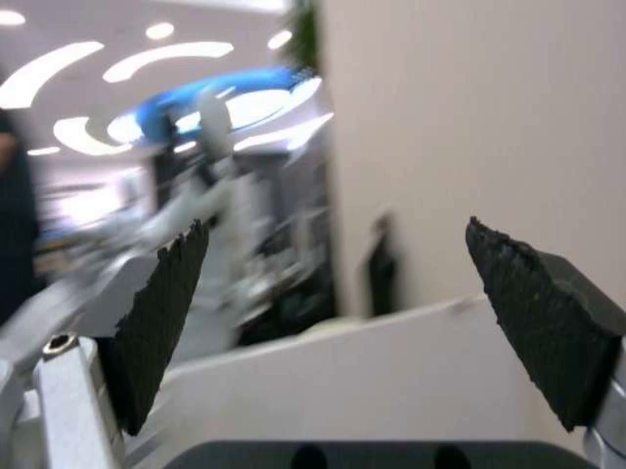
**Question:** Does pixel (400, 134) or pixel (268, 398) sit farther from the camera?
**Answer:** Pixel (400, 134) sits farther back.

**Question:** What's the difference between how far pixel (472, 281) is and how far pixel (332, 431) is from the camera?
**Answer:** Roughly 27.1 cm.

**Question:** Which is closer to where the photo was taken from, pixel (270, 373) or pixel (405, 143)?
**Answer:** Pixel (270, 373) is nearer the lens.

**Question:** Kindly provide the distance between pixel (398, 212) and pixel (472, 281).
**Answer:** About 38.8 cm, straight-line.

